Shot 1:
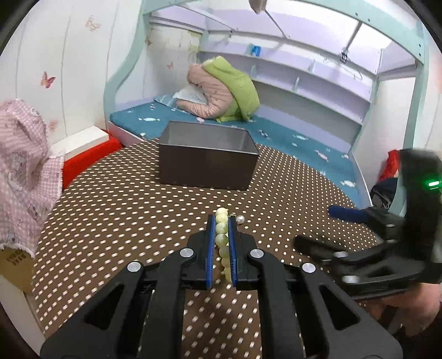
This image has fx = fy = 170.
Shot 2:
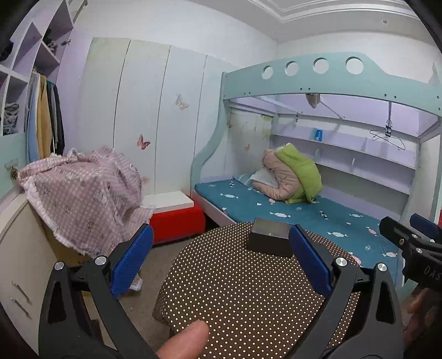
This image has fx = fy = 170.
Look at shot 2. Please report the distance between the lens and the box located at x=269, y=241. The depth is 44.1cm.
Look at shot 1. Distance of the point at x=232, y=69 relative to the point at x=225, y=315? 157.4cm
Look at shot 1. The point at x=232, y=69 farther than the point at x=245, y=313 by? The gap is 114.0cm.
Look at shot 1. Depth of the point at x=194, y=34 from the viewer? 138.8cm from the camera.
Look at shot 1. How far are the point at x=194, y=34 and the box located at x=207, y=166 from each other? 199.6cm or so.
